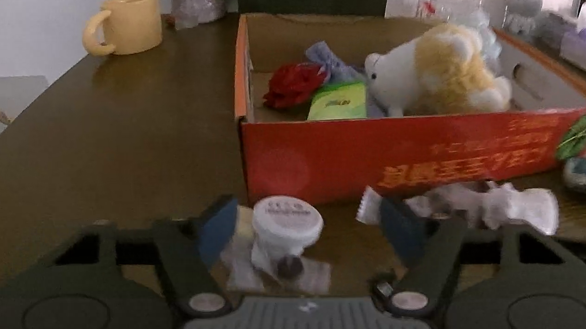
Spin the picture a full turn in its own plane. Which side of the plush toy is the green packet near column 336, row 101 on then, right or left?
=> left
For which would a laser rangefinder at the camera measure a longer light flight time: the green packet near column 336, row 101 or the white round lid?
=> the green packet
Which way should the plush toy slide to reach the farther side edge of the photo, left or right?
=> left
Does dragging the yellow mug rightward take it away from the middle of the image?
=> no
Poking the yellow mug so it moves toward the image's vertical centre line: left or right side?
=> left
